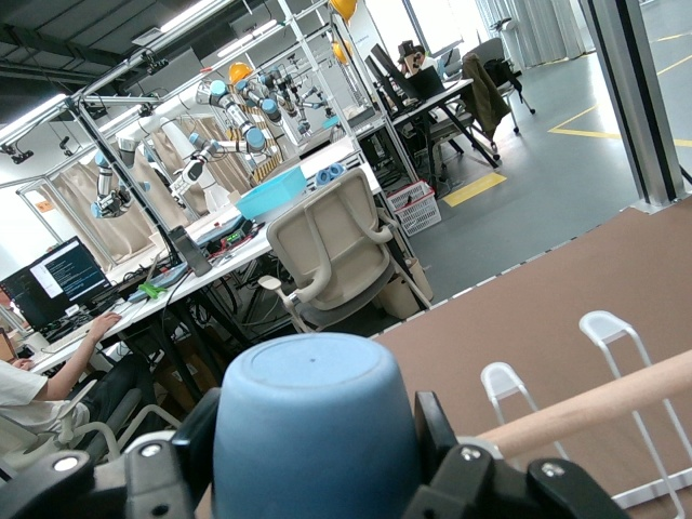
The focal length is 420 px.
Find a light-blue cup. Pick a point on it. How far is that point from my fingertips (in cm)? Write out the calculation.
Where the fingertips would meet: at (323, 422), depth ≈ 16.4 cm
Light-blue cup: at (316, 438), depth ≈ 10.2 cm
Ahead = object depth - fingertip depth = 10.2 - 16.4 = -6.2 cm
Right of the fingertips ≈ 0.2 cm
Down from the fingertips ≈ -2.0 cm
Distance = √(ahead² + right² + down²) = √((-6.2)² + 0.2² + (-2.0)²) = 6.5 cm
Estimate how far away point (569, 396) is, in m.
0.38
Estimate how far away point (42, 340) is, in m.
2.23
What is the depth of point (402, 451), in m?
0.12
